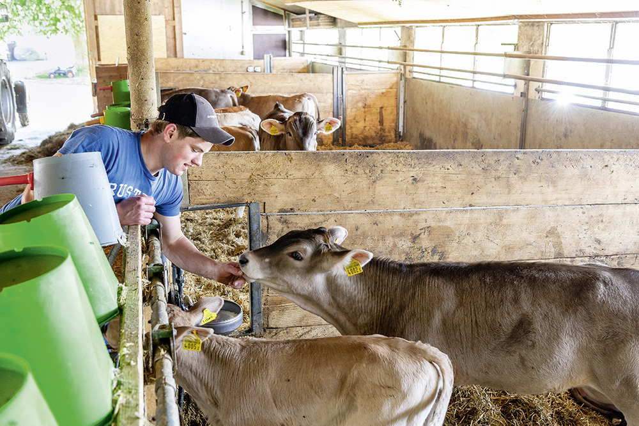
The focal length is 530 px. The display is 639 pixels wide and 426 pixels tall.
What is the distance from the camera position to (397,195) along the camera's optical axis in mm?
3945

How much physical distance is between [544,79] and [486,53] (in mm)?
1544

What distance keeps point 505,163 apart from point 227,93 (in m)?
8.54

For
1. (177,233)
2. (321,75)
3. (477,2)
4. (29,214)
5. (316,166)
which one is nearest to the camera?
(29,214)

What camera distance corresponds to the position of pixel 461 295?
322 centimetres

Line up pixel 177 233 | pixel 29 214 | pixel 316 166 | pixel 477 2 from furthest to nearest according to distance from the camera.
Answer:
1. pixel 477 2
2. pixel 316 166
3. pixel 177 233
4. pixel 29 214

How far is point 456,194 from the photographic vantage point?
401 cm

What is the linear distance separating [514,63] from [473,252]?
5.32m

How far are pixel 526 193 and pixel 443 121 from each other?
7282 millimetres

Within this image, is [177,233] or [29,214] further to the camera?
[177,233]

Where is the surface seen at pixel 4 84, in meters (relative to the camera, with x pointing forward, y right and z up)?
(13.95, -8.34, 3.41)

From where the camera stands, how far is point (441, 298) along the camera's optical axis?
323 cm

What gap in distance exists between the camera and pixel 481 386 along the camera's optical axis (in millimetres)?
3797

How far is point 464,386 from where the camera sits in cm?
371

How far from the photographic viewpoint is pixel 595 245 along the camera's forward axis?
427 centimetres

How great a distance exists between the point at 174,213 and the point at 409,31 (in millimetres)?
11682

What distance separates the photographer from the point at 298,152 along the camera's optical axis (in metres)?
3.78

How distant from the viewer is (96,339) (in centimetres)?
96

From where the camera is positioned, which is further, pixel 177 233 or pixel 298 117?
pixel 298 117

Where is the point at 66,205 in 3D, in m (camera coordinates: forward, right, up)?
(1.15, -0.55, 0.02)

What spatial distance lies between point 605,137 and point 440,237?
11.7 ft

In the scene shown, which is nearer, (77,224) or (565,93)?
(77,224)

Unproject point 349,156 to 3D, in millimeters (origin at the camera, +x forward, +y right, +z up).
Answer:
(3814, 220, 410)
